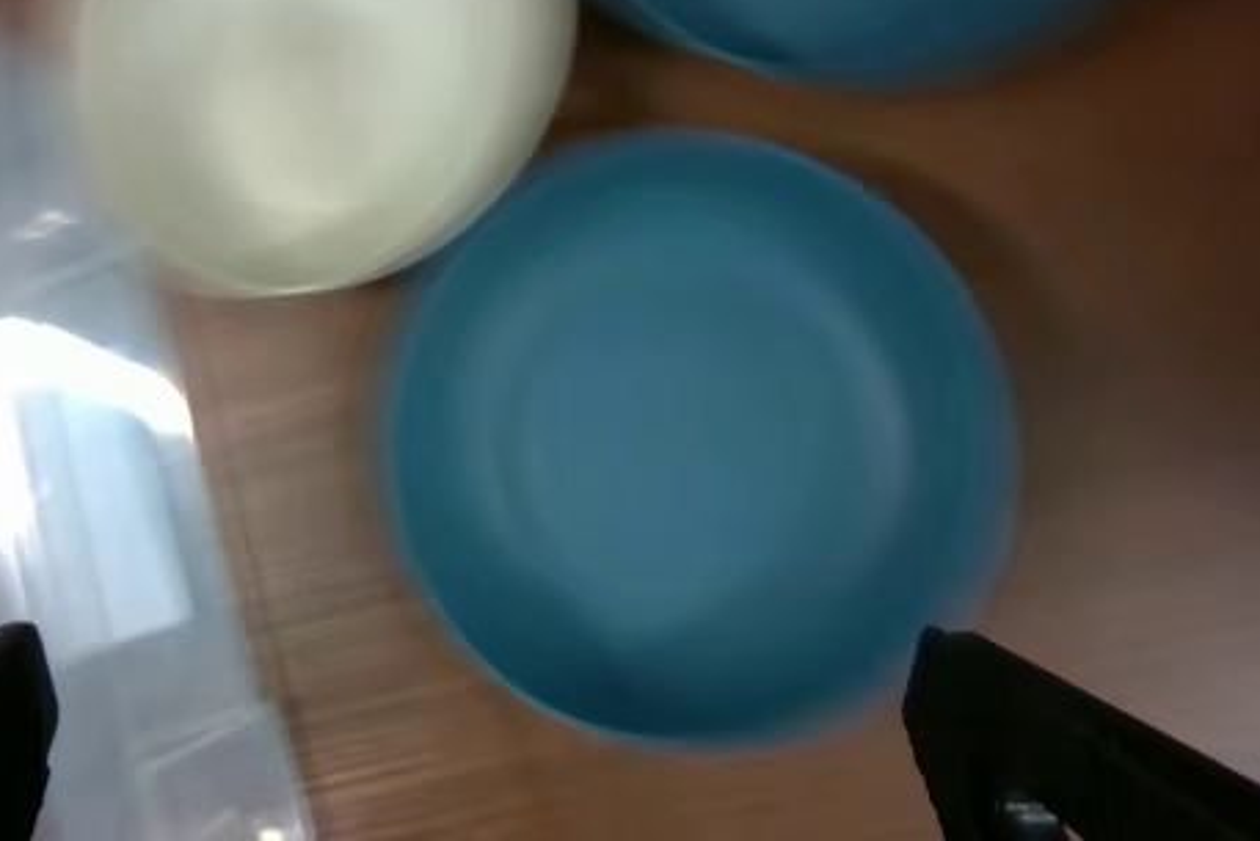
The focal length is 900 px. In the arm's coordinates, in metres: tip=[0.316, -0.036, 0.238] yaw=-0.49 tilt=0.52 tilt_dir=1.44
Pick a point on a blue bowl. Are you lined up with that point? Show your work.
Blue bowl: at (704, 464)
Where the gripper would land: (634, 472)
Gap right in the picture ≈ 0.026 m
Gap up in the picture ≈ 0.004 m
Picture right, in the arm's axes = (cos(yaw), sin(yaw)) = (cos(-0.49), sin(-0.49)) = (0.882, -0.471)
Picture up, in the arm's axes = (-sin(yaw), cos(yaw)) = (0.471, 0.882)
Move = gap right × picture right + gap up × picture up = 0.026 × (0.882, -0.471) + 0.004 × (0.471, 0.882) = (0.025, -0.009) m
New position = tip + move = (0.316, -0.036) + (0.025, -0.009) = (0.341, -0.045) m
Distance to move = √(0.025² + (-0.009)²) = 0.027 m
Lined up (within 0.02 m)? 0.027 ≥ 0.02, so no
